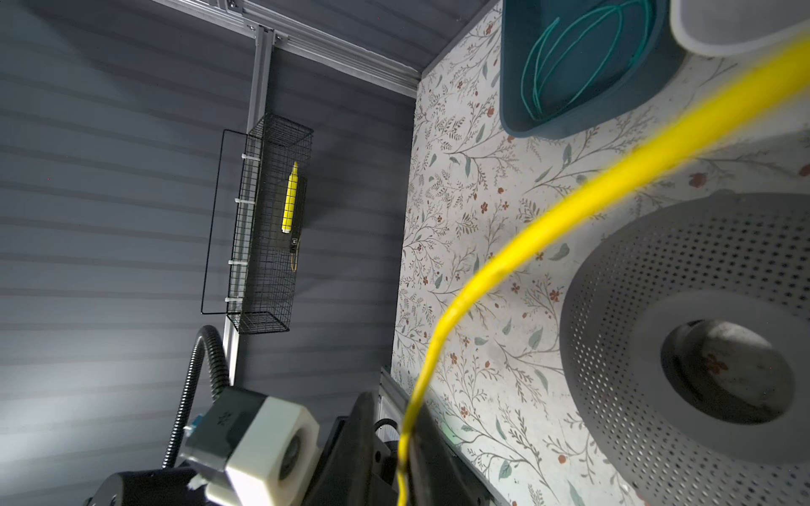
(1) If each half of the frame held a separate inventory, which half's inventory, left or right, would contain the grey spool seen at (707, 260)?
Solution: right
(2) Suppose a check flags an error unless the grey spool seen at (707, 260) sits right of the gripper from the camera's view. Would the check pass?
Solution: yes
